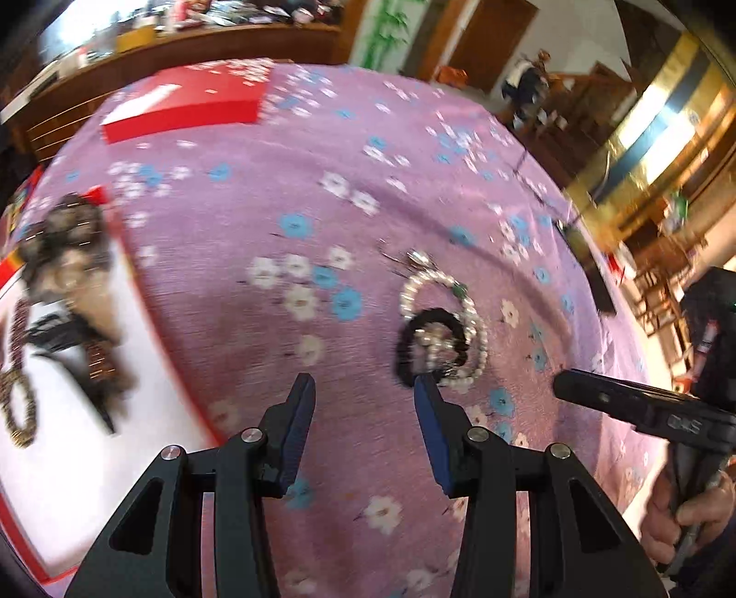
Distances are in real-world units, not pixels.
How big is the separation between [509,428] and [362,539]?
0.447 ft

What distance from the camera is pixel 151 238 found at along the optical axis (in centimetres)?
17.9

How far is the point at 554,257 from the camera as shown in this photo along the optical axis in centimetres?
30.9

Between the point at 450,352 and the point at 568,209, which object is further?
the point at 568,209

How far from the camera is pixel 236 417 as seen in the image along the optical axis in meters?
0.15

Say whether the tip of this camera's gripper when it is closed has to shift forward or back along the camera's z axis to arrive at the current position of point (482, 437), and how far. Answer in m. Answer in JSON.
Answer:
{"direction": "back", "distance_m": 0.057}

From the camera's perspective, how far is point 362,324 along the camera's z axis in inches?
7.73

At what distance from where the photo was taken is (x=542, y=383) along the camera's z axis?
0.704 ft

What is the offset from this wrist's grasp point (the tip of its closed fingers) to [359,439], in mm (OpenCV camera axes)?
(-4, 45, 29)

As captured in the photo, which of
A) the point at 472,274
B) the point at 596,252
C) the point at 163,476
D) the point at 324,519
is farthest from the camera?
the point at 596,252

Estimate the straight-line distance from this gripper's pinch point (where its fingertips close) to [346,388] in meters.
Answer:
0.05

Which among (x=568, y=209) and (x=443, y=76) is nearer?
(x=568, y=209)

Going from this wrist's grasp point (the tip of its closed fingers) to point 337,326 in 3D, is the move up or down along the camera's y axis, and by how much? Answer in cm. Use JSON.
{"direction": "up", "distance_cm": 2.2}

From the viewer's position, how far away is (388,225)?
247 millimetres

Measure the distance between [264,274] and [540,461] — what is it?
7.63 inches

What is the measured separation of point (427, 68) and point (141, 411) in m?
0.94

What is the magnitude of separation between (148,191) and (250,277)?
160mm

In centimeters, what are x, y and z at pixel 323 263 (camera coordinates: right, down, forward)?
(-3.2, -3.4, 21.1)

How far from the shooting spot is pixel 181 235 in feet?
0.62

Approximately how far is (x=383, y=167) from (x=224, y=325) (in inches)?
9.25

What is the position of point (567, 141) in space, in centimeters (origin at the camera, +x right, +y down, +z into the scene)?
(199.9, -165.0, 190.1)

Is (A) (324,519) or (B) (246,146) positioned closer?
(A) (324,519)

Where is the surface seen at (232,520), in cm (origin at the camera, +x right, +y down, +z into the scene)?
(-2.9, 4.7, 4.4)

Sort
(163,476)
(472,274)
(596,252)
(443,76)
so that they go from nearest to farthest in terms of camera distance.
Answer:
(163,476) → (472,274) → (596,252) → (443,76)

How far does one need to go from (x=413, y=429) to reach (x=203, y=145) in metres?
0.35

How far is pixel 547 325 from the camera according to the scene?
9.76 inches

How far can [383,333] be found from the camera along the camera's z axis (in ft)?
0.65
